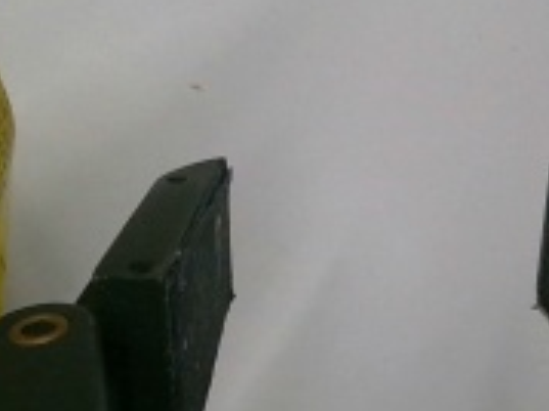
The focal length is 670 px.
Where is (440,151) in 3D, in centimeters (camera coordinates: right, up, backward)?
(5.4, 1.8, -21.4)

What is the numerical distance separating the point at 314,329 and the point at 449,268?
4.6cm

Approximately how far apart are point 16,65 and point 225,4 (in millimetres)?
70

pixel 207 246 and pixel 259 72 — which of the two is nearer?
pixel 207 246

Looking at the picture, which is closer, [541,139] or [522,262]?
[522,262]

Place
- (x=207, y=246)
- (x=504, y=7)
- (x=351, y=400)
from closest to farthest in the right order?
(x=207, y=246)
(x=351, y=400)
(x=504, y=7)

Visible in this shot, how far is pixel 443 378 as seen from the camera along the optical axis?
179 mm

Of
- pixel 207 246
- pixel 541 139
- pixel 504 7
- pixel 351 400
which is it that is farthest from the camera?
pixel 504 7

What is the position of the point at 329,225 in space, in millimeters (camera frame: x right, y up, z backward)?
(16, -6, -195)

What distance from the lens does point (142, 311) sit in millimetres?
76

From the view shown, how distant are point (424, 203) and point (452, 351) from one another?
46mm

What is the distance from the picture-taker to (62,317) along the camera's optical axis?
0.244 feet

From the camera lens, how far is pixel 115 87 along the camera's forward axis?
205mm

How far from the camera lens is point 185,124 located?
7.98 inches

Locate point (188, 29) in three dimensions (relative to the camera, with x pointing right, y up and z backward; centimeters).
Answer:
(-2.8, 5.8, -22.0)

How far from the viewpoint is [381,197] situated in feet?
0.66

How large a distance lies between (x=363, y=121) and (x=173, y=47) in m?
0.07

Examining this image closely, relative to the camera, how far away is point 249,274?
0.603 feet

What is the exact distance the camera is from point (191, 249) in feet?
0.28

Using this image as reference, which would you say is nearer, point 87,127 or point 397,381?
point 397,381

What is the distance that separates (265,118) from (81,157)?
5.6 cm

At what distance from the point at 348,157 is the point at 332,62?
0.04m

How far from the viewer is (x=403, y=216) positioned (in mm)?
200
